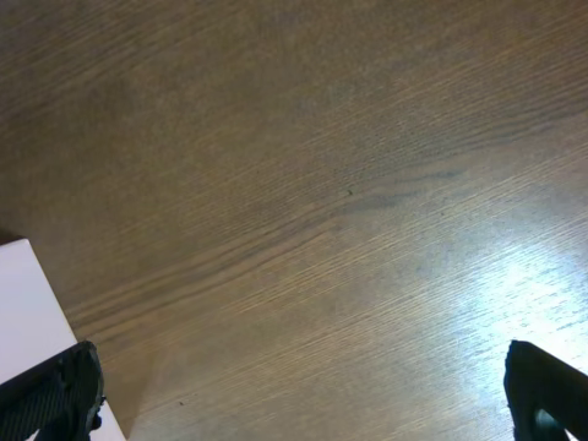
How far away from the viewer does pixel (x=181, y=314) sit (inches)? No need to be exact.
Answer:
12 in.
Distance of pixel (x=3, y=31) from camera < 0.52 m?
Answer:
Yes.
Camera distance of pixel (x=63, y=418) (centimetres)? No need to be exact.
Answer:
8 cm.
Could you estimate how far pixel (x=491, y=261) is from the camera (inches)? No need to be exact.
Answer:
12 in.
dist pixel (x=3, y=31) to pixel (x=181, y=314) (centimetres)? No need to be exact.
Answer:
24 cm.
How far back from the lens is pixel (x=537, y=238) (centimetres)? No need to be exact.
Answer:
30 cm.
